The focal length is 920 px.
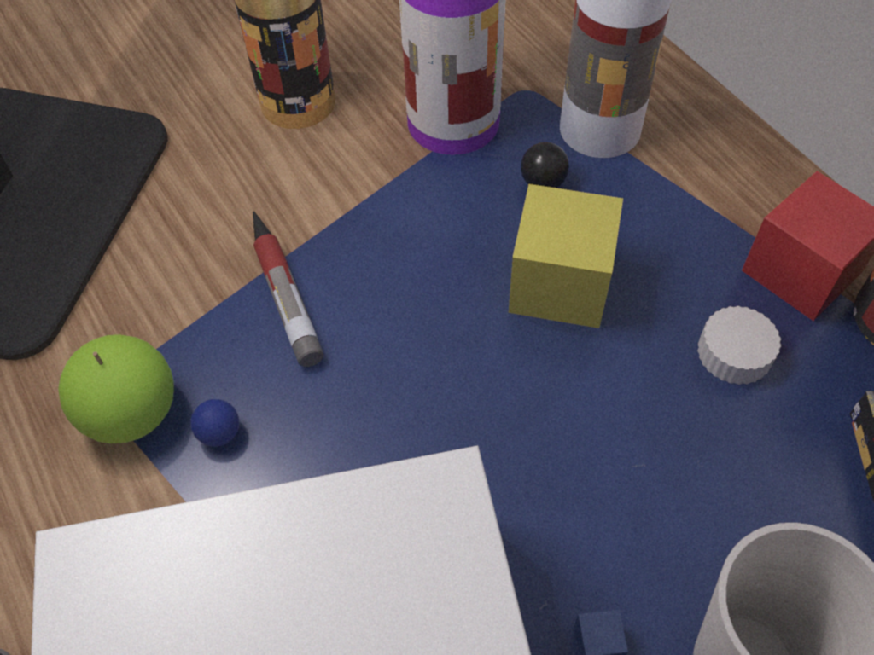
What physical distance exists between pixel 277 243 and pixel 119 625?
0.284 meters

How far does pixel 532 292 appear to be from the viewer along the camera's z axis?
573 millimetres

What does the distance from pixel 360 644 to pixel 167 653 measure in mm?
83

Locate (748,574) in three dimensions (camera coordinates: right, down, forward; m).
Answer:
(0.149, 0.118, 0.439)

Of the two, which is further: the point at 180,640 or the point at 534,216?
the point at 534,216

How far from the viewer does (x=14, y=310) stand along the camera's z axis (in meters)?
0.594

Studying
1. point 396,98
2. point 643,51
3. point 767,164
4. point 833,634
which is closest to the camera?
point 833,634

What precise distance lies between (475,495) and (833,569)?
0.164 metres

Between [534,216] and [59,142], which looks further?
[59,142]

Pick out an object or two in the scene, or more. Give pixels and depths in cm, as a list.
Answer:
- ball (214, 422): 52.8 cm

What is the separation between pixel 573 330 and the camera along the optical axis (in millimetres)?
588

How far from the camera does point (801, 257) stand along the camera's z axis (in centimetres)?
56.2

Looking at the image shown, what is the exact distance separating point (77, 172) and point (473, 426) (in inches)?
13.56

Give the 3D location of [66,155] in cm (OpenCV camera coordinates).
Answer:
(-26.9, -12.5, 66.9)

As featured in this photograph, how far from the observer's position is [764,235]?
0.574 metres

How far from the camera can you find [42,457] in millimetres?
548

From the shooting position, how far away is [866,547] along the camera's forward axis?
506 mm

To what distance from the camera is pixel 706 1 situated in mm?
2039
